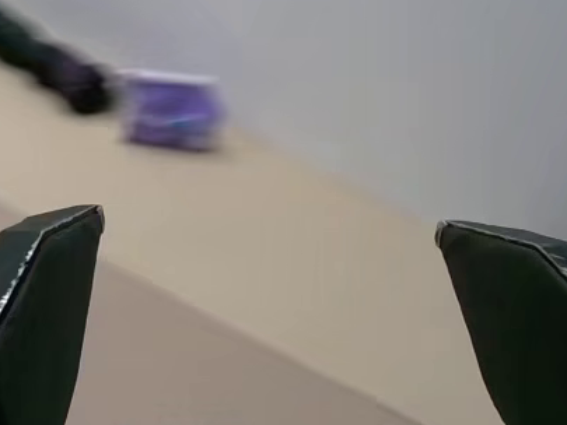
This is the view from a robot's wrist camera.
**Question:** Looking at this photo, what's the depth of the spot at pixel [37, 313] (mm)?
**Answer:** Maybe 67 millimeters.

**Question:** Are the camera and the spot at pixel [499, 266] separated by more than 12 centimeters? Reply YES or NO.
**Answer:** NO.

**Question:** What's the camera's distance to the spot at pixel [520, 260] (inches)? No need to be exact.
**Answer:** That's 3 inches.

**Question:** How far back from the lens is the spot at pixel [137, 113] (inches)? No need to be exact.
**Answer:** I'd estimate 26 inches.

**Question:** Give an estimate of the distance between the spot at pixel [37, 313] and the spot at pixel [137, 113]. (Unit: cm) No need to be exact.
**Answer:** Just about 61 centimeters.

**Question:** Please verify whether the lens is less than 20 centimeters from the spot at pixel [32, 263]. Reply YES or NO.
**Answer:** YES.

